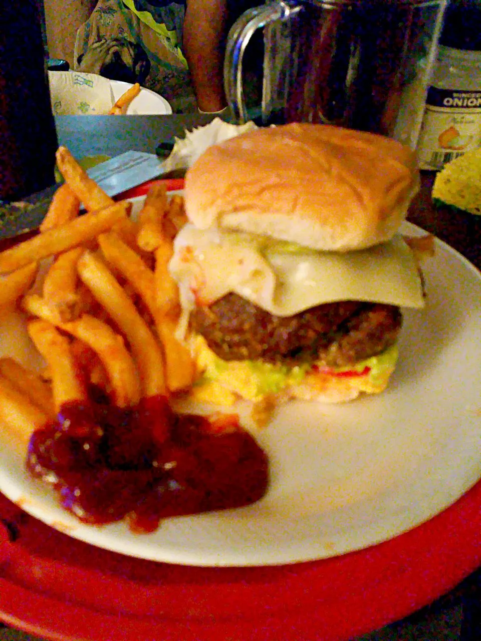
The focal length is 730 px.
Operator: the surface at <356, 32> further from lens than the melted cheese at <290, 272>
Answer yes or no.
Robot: yes
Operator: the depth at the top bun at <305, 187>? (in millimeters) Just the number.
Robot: 290
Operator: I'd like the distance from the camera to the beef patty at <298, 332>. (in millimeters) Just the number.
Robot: 305
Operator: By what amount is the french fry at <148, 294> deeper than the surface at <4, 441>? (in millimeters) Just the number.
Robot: 47
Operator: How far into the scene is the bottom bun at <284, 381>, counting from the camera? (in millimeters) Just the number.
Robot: 317
